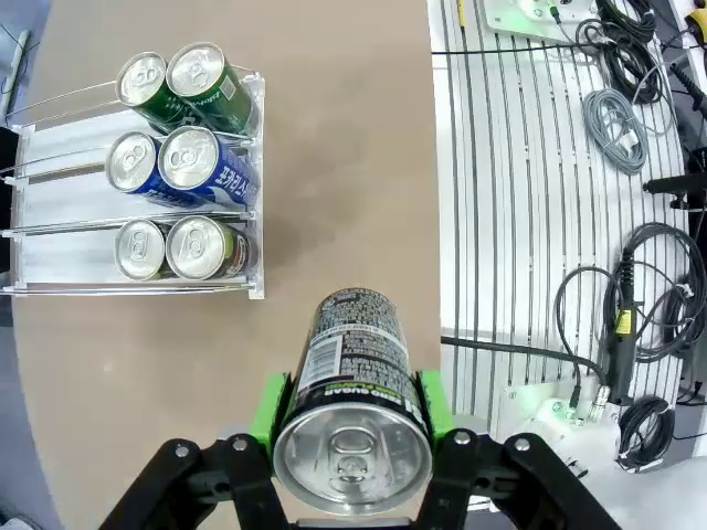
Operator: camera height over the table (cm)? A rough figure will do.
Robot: 42
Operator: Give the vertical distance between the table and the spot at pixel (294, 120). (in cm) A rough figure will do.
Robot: 0
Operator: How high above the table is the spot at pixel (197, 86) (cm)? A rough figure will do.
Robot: 14
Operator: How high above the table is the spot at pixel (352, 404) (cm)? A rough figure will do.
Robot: 32
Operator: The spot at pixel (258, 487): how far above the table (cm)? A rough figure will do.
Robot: 34
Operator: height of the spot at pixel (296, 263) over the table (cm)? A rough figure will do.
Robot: 0
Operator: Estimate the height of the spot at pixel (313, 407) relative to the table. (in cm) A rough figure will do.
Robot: 32
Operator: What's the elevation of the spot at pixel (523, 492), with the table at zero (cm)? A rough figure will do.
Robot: 34
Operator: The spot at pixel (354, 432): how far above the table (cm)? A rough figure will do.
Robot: 32
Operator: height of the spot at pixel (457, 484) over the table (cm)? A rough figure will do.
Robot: 34
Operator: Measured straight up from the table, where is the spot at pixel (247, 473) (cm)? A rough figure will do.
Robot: 34
